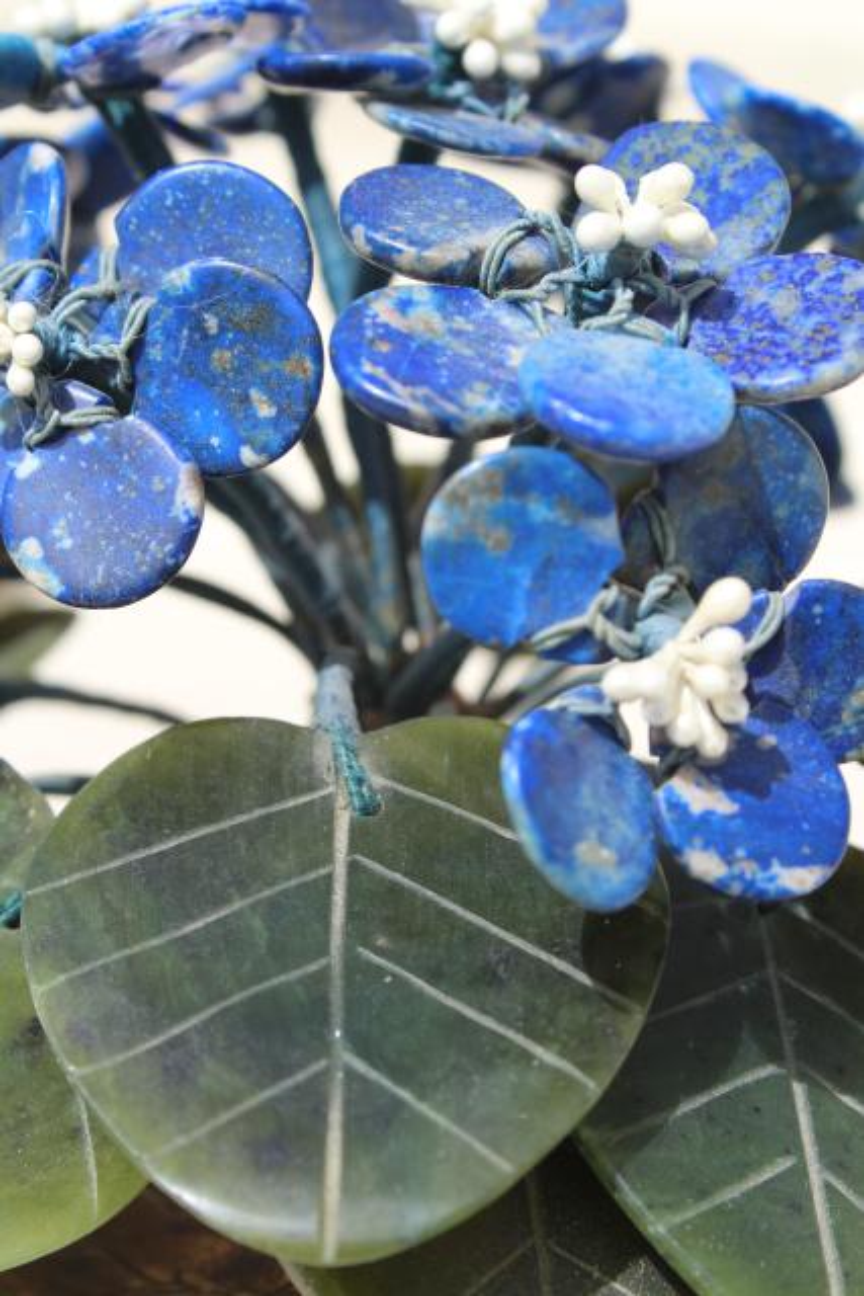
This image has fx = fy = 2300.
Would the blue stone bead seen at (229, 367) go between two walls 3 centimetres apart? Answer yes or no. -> Yes
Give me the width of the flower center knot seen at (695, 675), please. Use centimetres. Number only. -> 1.0
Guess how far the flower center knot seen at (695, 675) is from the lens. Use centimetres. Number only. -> 16.1
